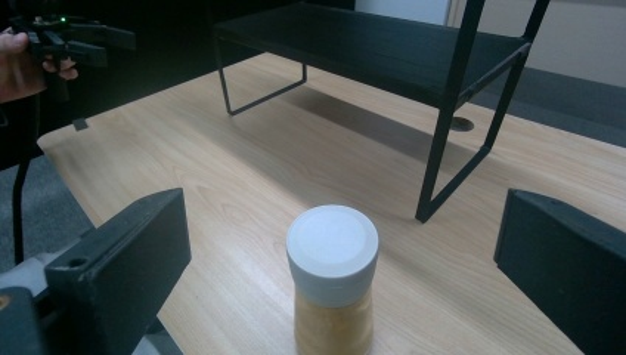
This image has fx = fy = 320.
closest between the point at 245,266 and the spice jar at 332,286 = spice jar at 332,286
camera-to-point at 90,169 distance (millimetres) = 596
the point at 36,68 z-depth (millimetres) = 518
